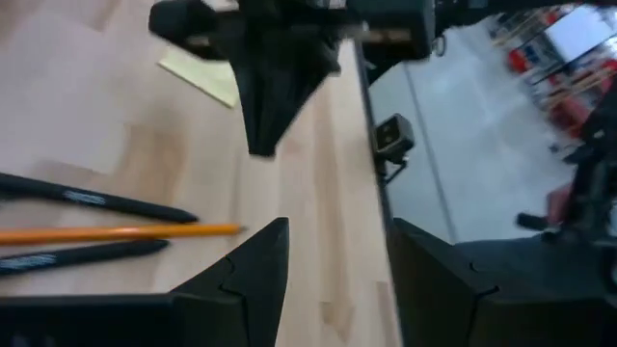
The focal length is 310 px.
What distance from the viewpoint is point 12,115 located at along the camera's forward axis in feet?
0.64

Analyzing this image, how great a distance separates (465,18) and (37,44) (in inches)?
30.97

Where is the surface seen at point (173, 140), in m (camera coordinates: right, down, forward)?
(-0.114, -0.030, 0.256)

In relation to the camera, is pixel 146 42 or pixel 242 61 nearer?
pixel 242 61

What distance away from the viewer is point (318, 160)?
35.7 centimetres

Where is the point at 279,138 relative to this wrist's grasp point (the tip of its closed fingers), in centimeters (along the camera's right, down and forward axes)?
(-3.1, -4.4, 9.6)

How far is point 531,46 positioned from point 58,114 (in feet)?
12.70

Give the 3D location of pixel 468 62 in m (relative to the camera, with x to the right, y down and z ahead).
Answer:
(1.745, -1.273, 3.447)

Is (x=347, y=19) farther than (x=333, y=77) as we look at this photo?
No

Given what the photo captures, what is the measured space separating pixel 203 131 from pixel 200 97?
38mm

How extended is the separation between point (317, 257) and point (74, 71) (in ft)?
0.81

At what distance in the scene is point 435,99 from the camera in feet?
8.95

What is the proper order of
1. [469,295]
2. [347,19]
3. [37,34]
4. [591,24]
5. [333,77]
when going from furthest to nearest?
[591,24] > [333,77] > [37,34] > [347,19] > [469,295]

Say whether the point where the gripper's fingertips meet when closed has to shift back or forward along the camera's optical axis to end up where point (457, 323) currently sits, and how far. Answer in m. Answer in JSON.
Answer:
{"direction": "back", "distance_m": 0.045}

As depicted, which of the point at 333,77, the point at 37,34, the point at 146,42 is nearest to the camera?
the point at 37,34

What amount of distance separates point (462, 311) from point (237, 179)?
23.6cm

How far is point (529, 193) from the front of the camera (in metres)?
2.73

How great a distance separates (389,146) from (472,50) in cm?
394.9

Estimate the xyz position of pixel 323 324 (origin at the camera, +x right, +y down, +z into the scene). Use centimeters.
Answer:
(1.0, 12.5, 26.2)

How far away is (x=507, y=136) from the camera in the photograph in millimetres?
3061

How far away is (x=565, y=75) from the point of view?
2.90 metres

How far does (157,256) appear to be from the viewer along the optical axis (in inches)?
8.21

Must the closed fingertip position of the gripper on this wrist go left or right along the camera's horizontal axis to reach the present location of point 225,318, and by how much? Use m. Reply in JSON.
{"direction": "left", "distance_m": 0.024}

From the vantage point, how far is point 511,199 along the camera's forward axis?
2554 millimetres

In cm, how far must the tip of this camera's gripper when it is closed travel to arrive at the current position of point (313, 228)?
19.9

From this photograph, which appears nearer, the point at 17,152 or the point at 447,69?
the point at 17,152

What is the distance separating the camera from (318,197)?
329 millimetres
